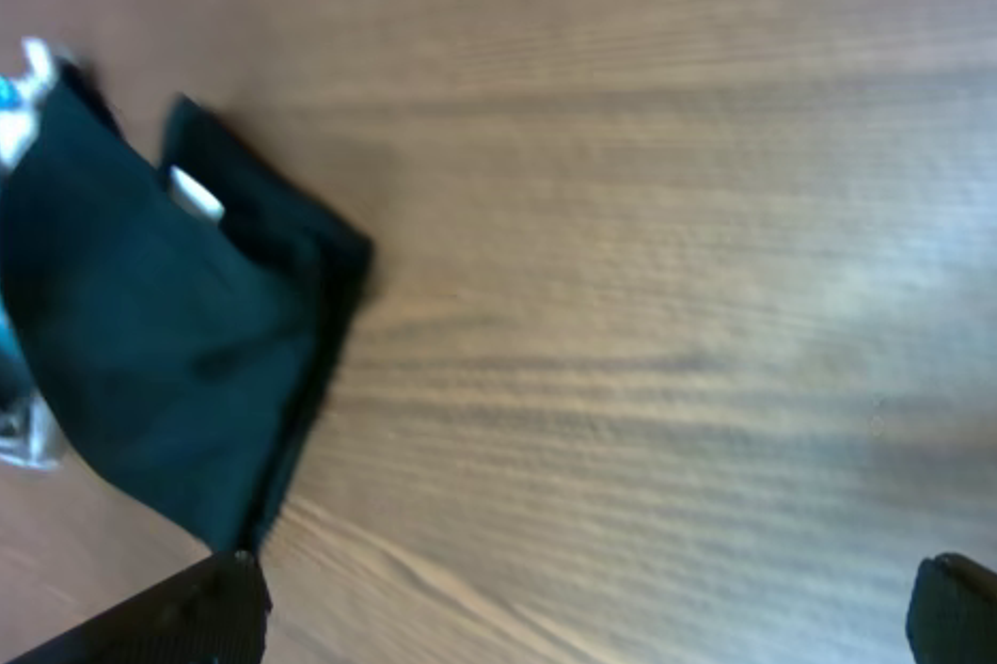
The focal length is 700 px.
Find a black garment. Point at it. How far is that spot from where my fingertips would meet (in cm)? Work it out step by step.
Where the fingertips would meet: pixel (586, 588), depth ≈ 9.5 cm
Black garment: pixel (182, 312), depth ≈ 33.7 cm
Ahead = object depth - fingertip depth = 33.7 - 9.5 = 24.2 cm
Right of the fingertips ≈ -19.8 cm
Down from the fingertips ≈ -4.5 cm
Distance = √(ahead² + right² + down²) = √(24.2² + (-19.8)² + (-4.5)²) = 31.6 cm
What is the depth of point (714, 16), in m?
0.238
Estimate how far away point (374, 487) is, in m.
0.340
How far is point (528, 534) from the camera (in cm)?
28.8
